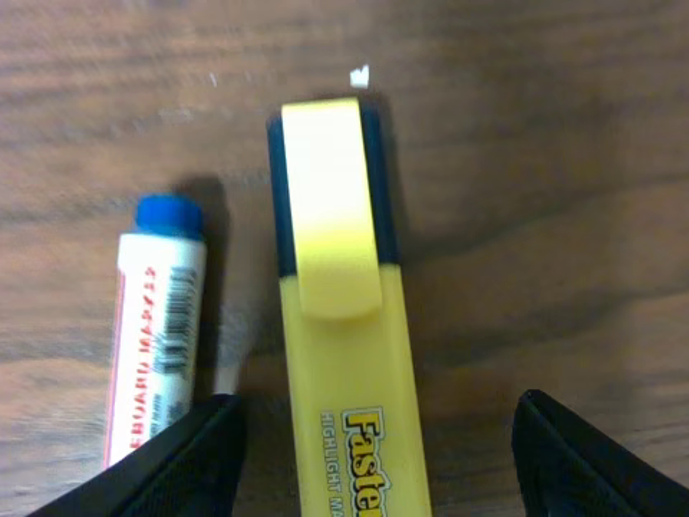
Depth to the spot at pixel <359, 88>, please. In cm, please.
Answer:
10.9 cm.
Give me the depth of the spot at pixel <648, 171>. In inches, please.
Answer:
4.1 in.
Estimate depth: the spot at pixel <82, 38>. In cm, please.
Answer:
11.3 cm.
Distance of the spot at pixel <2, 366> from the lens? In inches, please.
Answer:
4.2 in.
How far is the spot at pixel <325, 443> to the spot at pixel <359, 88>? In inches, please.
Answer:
3.1 in.
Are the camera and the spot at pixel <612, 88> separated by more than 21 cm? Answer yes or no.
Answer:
No.
